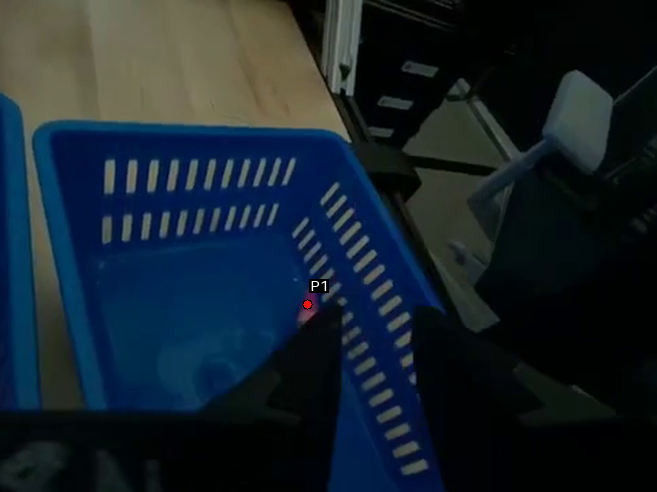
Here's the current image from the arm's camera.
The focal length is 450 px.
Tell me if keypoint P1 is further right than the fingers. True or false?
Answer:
False.
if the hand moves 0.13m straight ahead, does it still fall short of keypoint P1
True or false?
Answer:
False.
